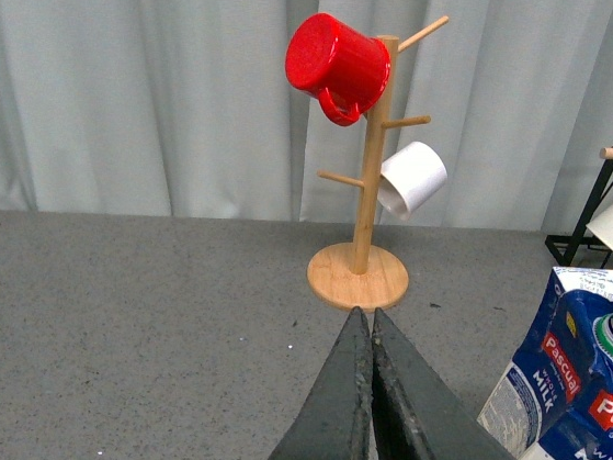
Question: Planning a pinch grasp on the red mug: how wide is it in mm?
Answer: 94 millimeters

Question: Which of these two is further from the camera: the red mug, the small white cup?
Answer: the small white cup

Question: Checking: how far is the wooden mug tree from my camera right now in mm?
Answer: 560 millimeters

